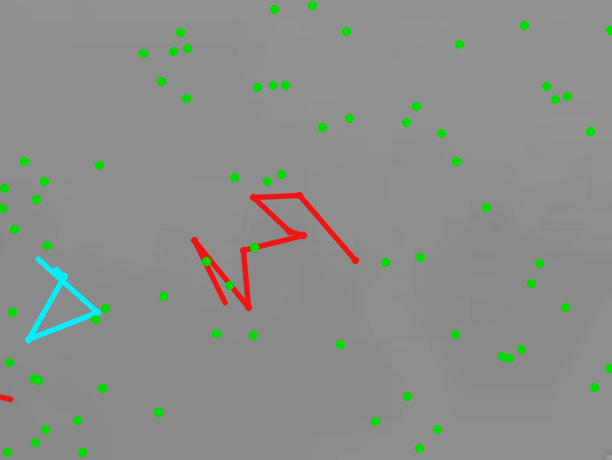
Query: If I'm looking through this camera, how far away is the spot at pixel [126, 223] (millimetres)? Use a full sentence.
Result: Judging by eye, the spot at pixel [126, 223] is 638 millimetres from the camera.
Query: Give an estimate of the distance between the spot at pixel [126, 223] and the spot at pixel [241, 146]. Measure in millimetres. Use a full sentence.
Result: The segment joining the spot at pixel [126, 223] and the spot at pixel [241, 146] has a length of 104 millimetres.
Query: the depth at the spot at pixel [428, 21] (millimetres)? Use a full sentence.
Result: Relative to the camera, the spot at pixel [428, 21] sits at a depth of 656 millimetres.
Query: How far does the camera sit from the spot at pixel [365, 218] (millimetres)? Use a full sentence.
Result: From the lens, the spot at pixel [365, 218] is about 650 millimetres away.
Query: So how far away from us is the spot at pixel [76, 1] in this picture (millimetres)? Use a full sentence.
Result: The spot at pixel [76, 1] appears at a camera distance of 636 millimetres.
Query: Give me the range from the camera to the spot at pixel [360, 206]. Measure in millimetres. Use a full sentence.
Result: In camera coordinates, the spot at pixel [360, 206] has a depth of 650 millimetres.
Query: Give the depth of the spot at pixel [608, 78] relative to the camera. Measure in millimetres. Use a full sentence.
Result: The spot at pixel [608, 78] sits 671 millimetres from the camera.
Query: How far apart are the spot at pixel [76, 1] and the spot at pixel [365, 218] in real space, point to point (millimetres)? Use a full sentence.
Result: In the real scene, the spot at pixel [76, 1] and the spot at pixel [365, 218] are separated by 261 millimetres, point to point.
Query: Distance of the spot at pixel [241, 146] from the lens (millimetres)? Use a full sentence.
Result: Along the camera's viewing axis, the spot at pixel [241, 146] is 645 millimetres out.
